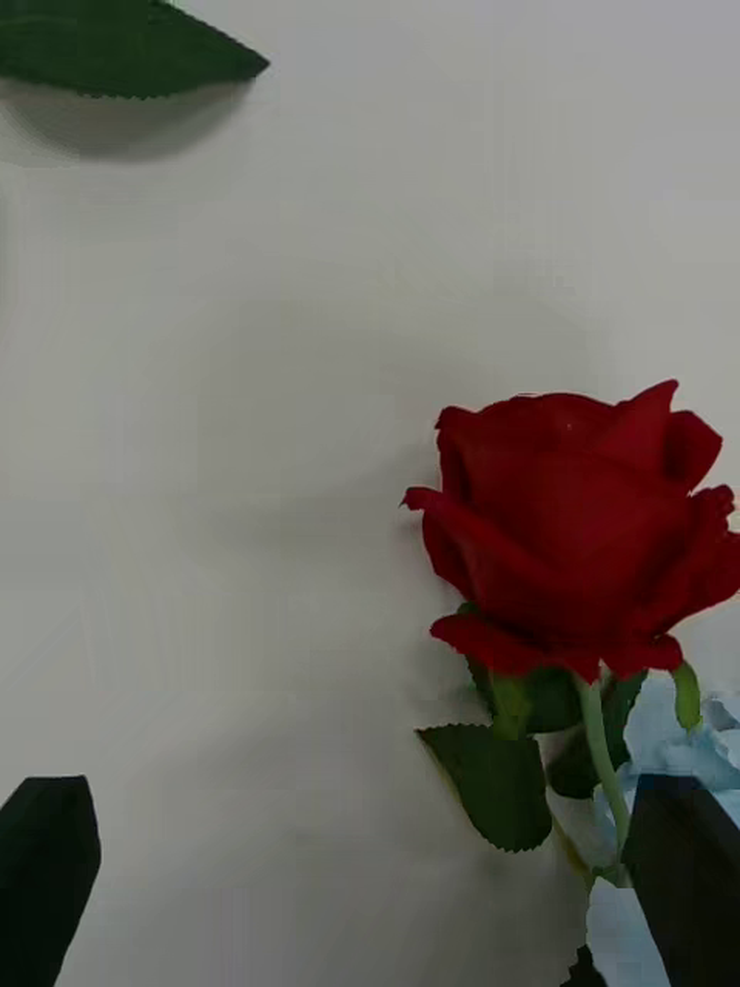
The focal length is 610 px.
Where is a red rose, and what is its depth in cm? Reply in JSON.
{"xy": [577, 532], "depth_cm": 12.6}
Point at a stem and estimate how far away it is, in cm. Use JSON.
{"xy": [589, 697], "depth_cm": 17.5}
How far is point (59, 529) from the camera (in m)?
0.164
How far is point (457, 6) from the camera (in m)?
0.194
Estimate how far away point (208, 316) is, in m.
0.174
